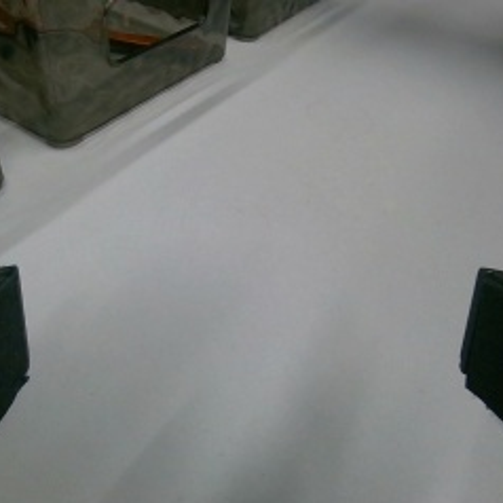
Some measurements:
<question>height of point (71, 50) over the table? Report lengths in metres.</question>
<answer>0.046</answer>
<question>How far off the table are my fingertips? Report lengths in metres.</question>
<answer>0.051</answer>
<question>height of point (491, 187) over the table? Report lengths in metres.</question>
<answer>0.000</answer>
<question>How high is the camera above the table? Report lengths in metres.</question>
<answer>0.139</answer>
